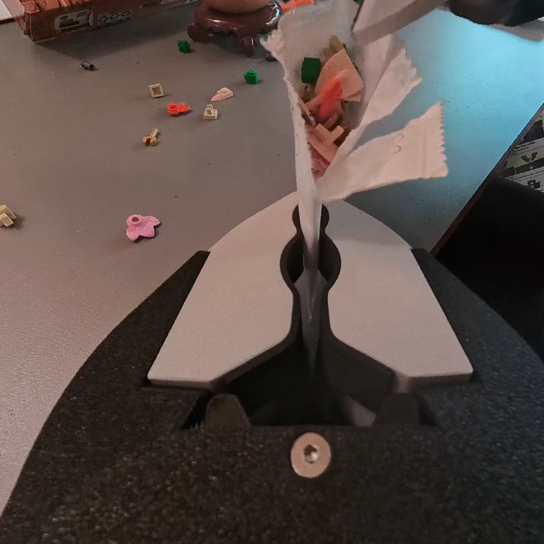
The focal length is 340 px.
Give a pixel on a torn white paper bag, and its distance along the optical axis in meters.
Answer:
[389,155], 0.086 meters

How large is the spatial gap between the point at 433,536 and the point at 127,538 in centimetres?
3.8

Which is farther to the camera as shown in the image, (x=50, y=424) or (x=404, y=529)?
(x=50, y=424)

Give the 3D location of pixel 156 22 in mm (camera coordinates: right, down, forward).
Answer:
(-115, -253, 323)

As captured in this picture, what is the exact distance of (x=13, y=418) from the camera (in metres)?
0.135

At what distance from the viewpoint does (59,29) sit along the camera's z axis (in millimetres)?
294

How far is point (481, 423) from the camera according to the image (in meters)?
0.057

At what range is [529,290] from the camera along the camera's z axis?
267mm

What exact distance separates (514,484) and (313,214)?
0.074 meters

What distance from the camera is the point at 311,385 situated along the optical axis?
0.133 m

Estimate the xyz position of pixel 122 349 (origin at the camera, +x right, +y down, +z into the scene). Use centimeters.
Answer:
(-2.9, 1.5, 7.7)

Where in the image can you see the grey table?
(37, 296)

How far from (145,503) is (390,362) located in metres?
0.044

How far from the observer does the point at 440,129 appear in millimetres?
82

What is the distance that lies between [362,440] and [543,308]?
0.904ft

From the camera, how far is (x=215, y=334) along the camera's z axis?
0.255ft

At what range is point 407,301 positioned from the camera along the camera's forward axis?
78 millimetres

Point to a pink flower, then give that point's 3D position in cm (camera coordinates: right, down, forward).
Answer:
(142, 226), at (-6.1, -2.5, 17.4)
